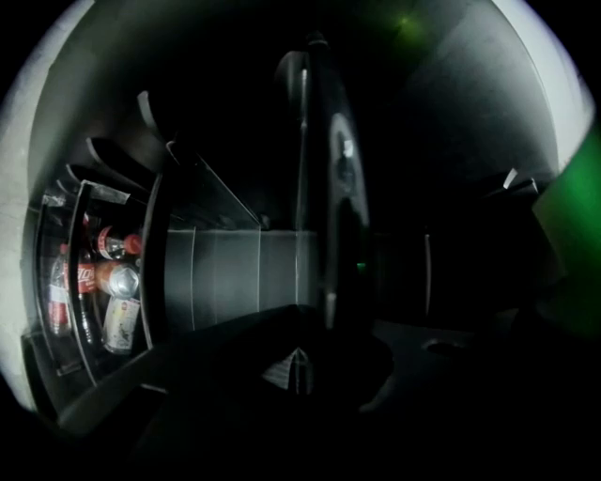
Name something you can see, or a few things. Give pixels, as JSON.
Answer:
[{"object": "thin shelf", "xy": [324, 188]}]

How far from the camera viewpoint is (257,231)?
25.4cm

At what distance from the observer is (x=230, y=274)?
0.807 feet

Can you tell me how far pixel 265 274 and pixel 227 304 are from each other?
96 mm

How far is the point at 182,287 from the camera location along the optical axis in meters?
0.239

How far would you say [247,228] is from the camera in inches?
9.72

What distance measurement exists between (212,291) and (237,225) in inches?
5.45

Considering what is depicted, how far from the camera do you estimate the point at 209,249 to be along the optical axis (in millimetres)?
250

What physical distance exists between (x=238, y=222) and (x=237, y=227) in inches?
1.17

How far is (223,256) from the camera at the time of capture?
9.81 inches

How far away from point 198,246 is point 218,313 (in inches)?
5.42

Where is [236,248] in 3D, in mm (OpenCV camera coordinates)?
(-119, 16, 251)

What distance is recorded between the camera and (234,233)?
0.254m

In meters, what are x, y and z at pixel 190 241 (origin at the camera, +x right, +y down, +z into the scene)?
(-0.227, 0.004, 0.251)

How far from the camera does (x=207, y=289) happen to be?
240 millimetres
